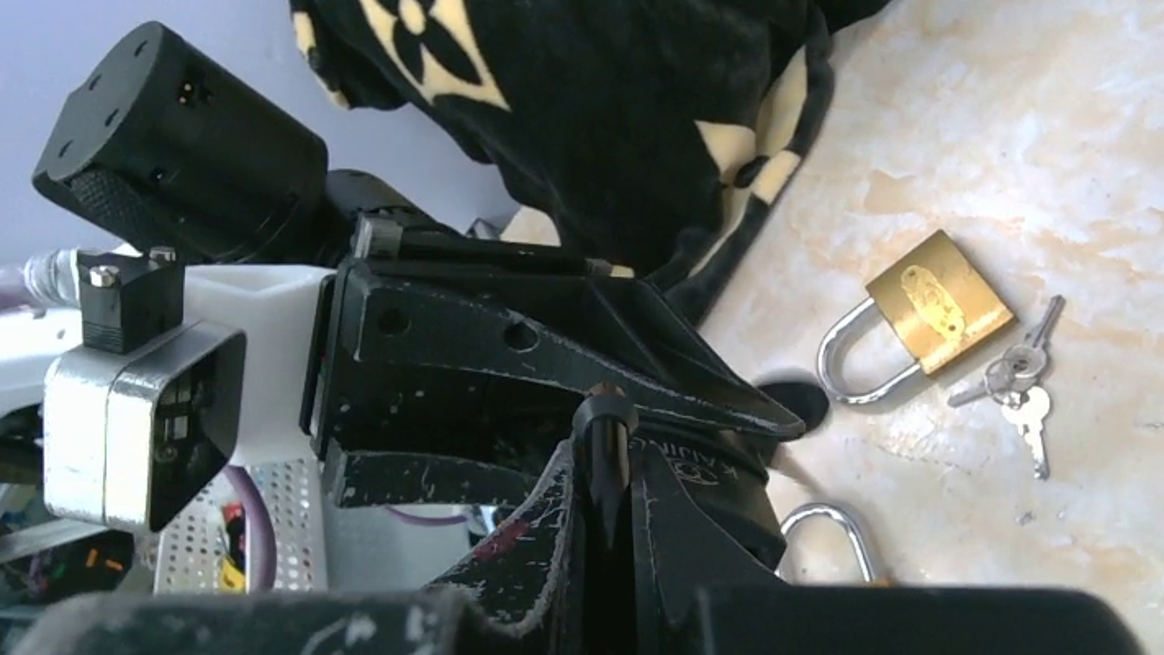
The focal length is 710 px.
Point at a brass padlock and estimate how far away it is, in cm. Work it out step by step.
Pixel: (932, 295)
Edges: (827, 390), (978, 273)
Size in pixels = sqrt((978 - 827)^2 + (390 - 273)^2) = 191 px
Actual size: about 9.8 cm
Distance = focal length * actual size / size in pixels = 710 * 9.8 / 191 = 36.4 cm
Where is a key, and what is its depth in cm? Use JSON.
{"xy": [1024, 413], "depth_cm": 33.0}
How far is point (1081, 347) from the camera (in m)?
0.32
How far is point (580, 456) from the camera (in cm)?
12.9
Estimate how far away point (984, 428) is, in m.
0.34
